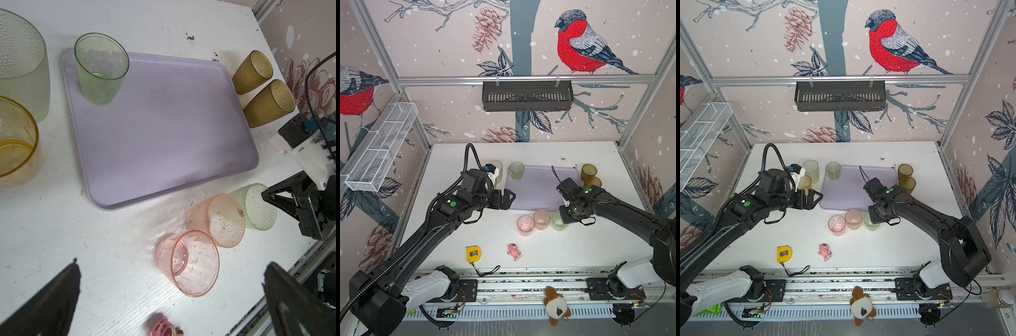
How far away from the viewer does the pale green tumbler seen at (x=256, y=206) sit, in millimeters? No need to be exact. Reply in plain English.
Answer: The photo places the pale green tumbler seen at (x=256, y=206) at a depth of 316 mm.
Note to self: check how much farther the peach tumbler seen at (x=216, y=219) is from the camera than the surface at (x=90, y=40). (in millimeters) No need to be exact. Reply in plain English.
Answer: The camera's distance to the peach tumbler seen at (x=216, y=219) is greater than its distance to the surface at (x=90, y=40) by 68 mm.
Estimate how far from the lens the surface at (x=87, y=26) is. (in millimeters) No need to be exact. Reply in plain English.
Answer: The distance between the lens and the surface at (x=87, y=26) is 362 mm.
Distance from the pale green tumbler seen at (x=256, y=206) to the peach tumbler seen at (x=216, y=219), in millimeters? No need to be exact. Reply in plain English.
Answer: Straight-line distance, the peach tumbler seen at (x=216, y=219) to the pale green tumbler seen at (x=256, y=206): 70 mm.
